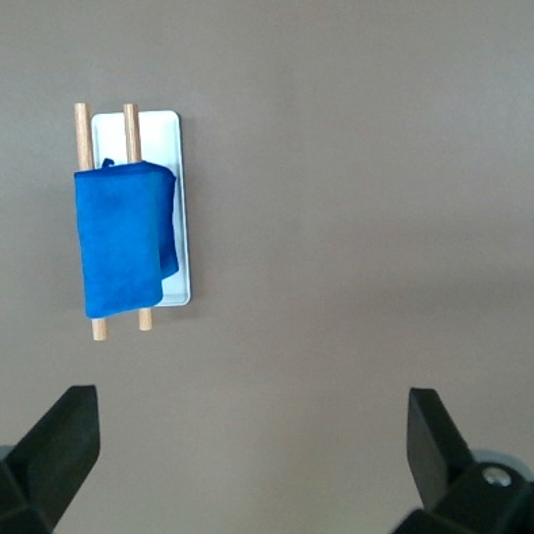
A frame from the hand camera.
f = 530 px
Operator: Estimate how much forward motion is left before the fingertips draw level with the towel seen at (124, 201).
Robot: 37.0 cm
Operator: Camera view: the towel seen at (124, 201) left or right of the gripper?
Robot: left
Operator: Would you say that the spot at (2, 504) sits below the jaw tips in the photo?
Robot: yes
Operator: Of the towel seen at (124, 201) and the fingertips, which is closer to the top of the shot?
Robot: the towel seen at (124, 201)
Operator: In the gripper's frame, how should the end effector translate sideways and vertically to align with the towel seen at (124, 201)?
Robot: left 15.4 cm, then up 5.0 cm
